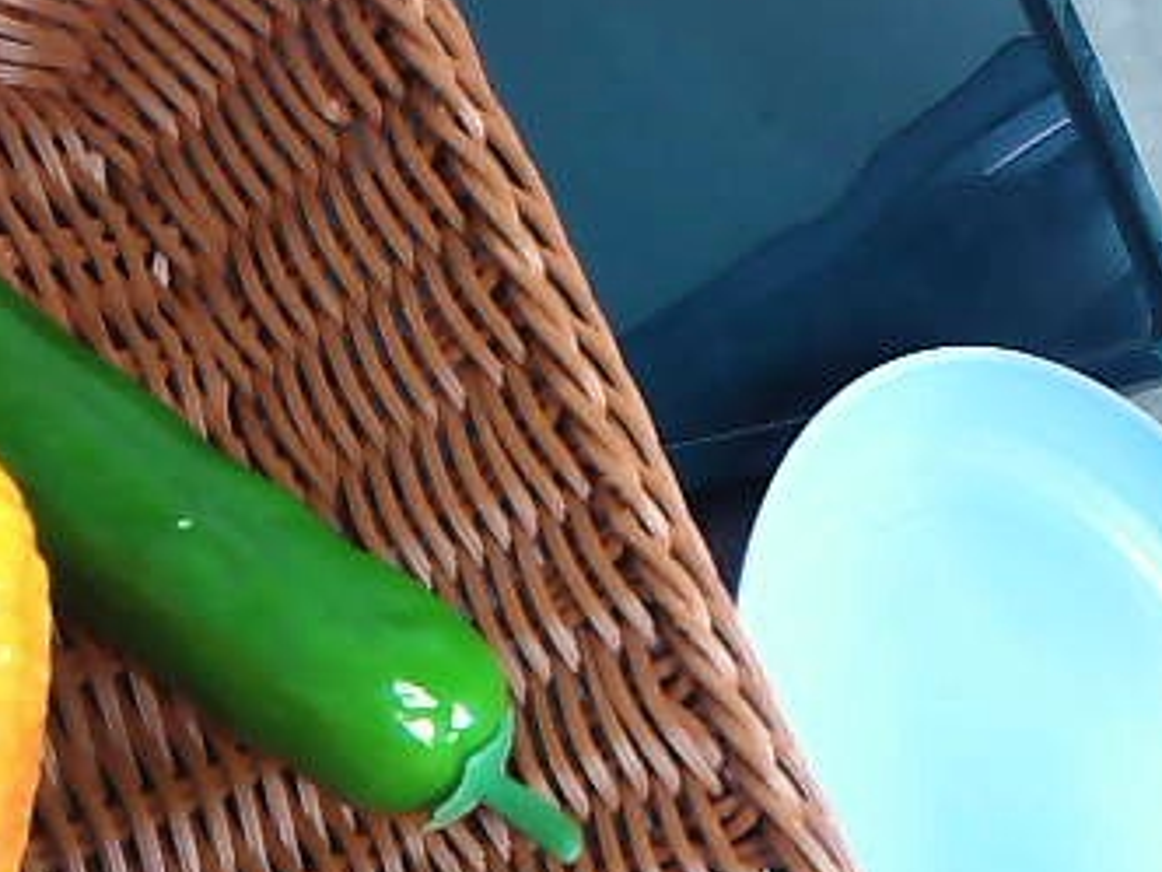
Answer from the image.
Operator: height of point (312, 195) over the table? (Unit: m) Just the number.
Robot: 0.037
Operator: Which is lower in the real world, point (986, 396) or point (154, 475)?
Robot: point (986, 396)
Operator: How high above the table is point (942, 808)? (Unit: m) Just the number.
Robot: 0.000
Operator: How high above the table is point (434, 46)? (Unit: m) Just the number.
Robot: 0.064
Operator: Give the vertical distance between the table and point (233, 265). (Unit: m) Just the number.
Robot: 0.020
